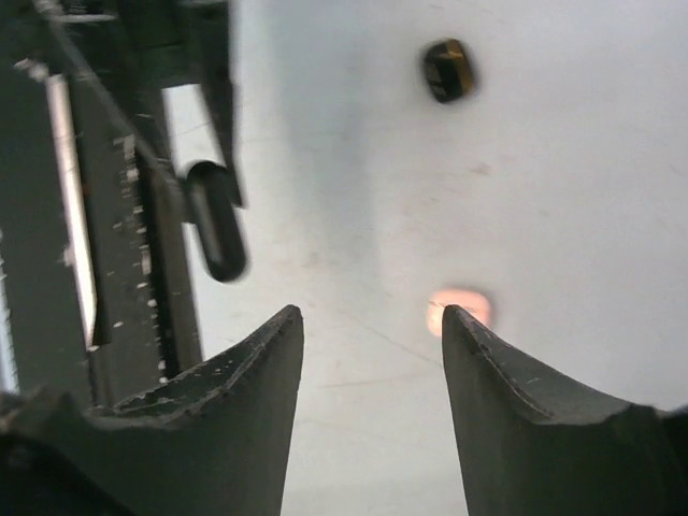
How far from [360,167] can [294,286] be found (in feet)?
0.396

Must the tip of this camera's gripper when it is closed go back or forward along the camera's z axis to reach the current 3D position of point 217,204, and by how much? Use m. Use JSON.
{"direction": "forward", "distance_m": 0.094}

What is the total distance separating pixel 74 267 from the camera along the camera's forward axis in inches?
15.85

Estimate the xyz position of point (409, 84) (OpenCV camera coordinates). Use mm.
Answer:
(59, -156, 413)

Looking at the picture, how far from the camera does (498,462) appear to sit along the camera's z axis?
78 mm

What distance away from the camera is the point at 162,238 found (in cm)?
41.0

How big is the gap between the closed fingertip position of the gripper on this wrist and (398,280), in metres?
0.266

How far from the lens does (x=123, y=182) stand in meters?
0.406

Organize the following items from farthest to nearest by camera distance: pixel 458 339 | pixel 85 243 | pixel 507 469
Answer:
pixel 85 243, pixel 458 339, pixel 507 469

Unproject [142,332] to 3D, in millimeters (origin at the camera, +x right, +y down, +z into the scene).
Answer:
(-171, 64, 405)

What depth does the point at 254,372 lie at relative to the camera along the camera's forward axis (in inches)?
3.64

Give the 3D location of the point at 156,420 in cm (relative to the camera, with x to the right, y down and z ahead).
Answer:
(-2.5, 2.2, 6.3)

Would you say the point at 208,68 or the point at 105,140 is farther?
the point at 105,140

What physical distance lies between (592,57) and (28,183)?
0.513 metres

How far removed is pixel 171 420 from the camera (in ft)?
0.206

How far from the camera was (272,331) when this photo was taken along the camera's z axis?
118mm

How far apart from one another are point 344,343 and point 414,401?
82 mm

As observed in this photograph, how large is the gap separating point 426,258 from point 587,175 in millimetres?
171

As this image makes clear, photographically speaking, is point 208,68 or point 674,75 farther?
point 674,75

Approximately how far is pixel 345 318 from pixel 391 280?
0.175 ft

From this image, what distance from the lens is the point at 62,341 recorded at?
1.316 feet

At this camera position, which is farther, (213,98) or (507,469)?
(213,98)

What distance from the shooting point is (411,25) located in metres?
0.413

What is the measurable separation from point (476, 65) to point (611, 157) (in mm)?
153

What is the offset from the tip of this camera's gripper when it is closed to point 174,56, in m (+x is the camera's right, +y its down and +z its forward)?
(-0.093, -0.119, 0.086)

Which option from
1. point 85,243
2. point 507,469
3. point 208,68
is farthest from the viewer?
point 85,243

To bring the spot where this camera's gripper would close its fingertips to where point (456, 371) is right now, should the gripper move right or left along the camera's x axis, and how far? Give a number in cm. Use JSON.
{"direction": "right", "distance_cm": 2.0}
